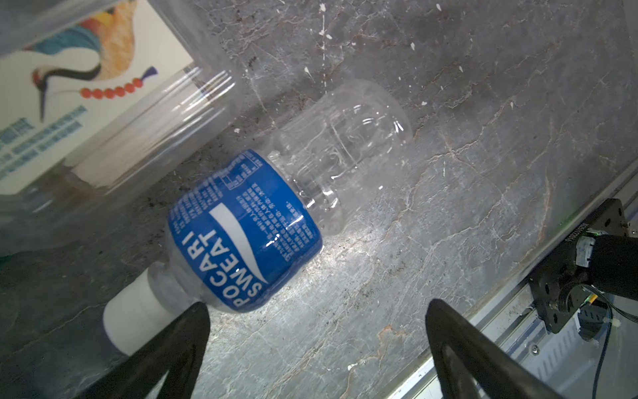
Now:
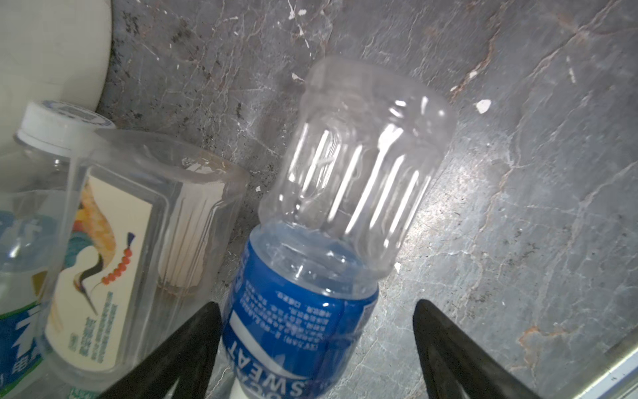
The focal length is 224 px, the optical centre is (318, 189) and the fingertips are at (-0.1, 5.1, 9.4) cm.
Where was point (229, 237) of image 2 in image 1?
[187, 157]
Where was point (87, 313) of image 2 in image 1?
[27, 113]
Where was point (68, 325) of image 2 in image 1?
out of view
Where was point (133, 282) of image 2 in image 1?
[122, 112]
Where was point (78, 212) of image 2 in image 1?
[102, 13]
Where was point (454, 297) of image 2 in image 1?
[350, 286]
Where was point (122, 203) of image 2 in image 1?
[162, 41]
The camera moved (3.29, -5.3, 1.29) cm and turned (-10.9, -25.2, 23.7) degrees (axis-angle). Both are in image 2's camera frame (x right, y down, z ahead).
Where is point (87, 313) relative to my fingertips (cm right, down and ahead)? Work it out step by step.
In image 1: (27, 113)
Lens distortion: small
With the camera's turn undone = (27, 113) rotated by (10.9, 25.2, -23.7) degrees = (187, 170)
Parallax in y = 170 - 313 = -143 px
Pixels from centre = 170 - 189 = -19 px
Depth = (focal length * move down - pixels from centre * move ahead) / parallax = (224 * (-5.3) - (-19) * 1.29) / (-143) = (-1187.2 - (-24.51)) / (-143) = -1162.69 / (-143) = 8.1 cm
Right of the camera: about -8.4 cm
Down from the camera: about 4.3 cm
Offset = (right, down, depth) - fingertips = (-8.4, 4.3, 8.1) - (-0.1, 5.1, 9.4) = (-8.3, -0.8, -1.3) cm
Would the fingertips close on that exact spot? no
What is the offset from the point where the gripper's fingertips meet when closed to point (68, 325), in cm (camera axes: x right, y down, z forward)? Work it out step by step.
In image 1: out of view, so can't triangulate
Estimated depth: about 9.0 cm
Right of the camera: about -10.1 cm
Down from the camera: about 5.1 cm
Offset = (right, down, depth) - fingertips = (-10.1, 5.1, 9.0) - (-0.1, 5.1, 9.4) = (-10.0, 0.0, -0.4) cm
Would the fingertips close on that exact spot? no
